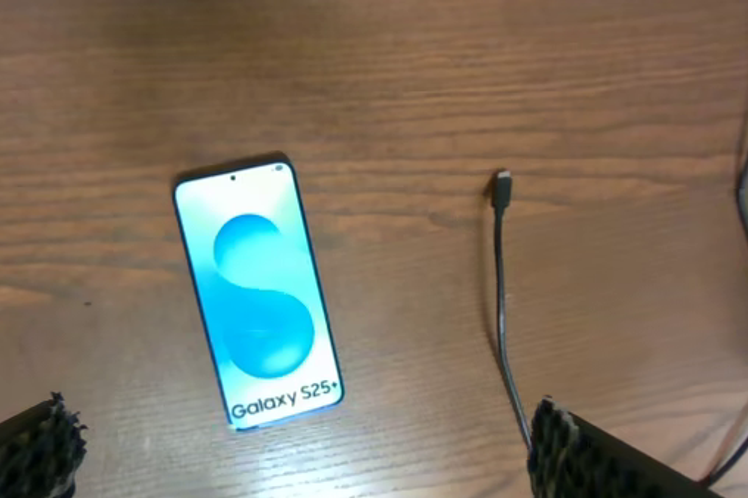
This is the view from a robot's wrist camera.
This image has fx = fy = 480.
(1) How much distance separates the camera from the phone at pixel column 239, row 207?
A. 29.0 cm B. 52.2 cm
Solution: A.
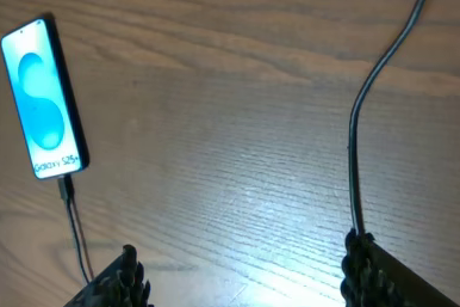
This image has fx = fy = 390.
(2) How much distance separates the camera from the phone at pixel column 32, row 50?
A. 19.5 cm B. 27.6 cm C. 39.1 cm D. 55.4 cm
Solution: C.
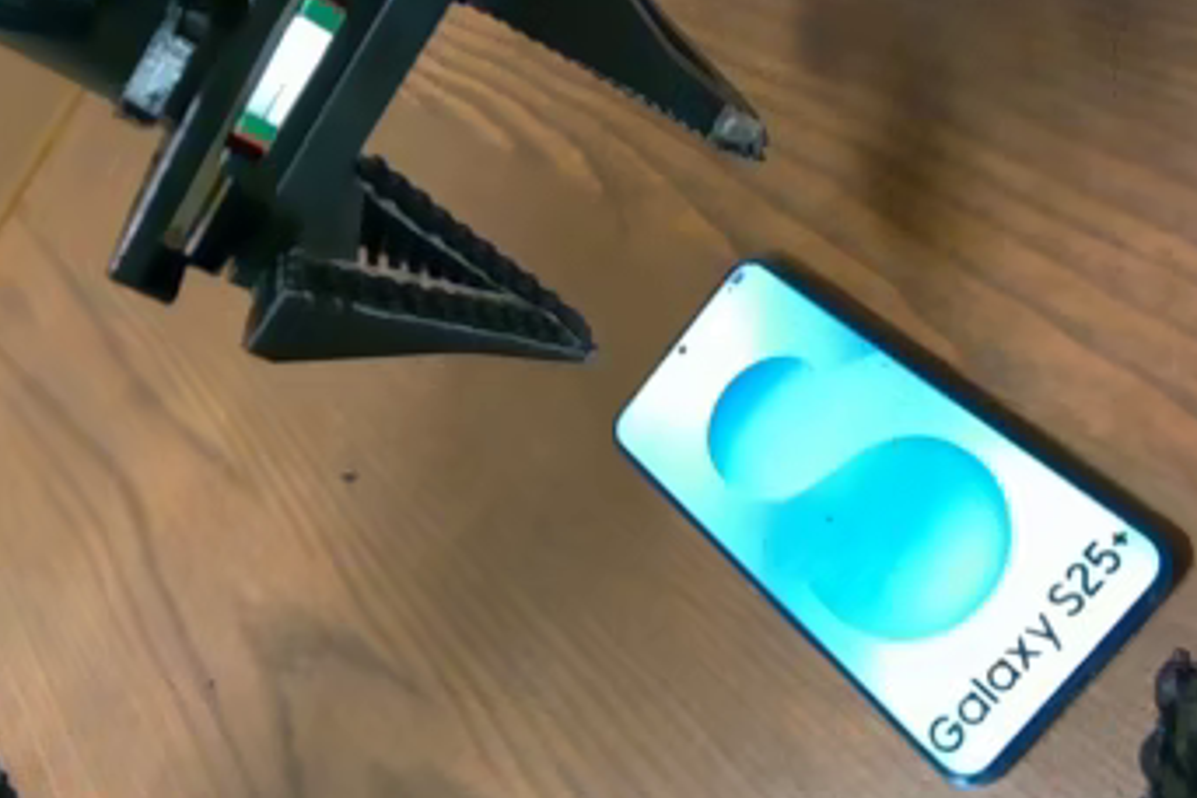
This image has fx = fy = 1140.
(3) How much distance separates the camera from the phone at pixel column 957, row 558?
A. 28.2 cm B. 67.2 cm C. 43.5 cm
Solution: A.
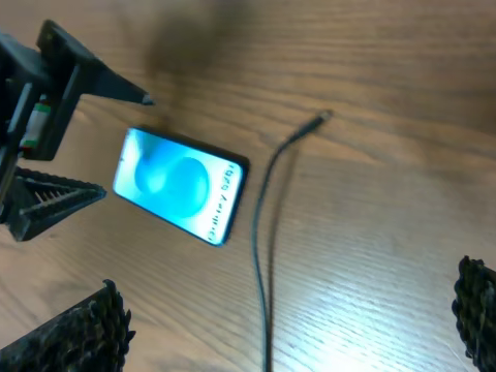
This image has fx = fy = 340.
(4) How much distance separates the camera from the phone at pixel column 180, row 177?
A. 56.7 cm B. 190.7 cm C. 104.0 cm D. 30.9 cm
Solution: D.
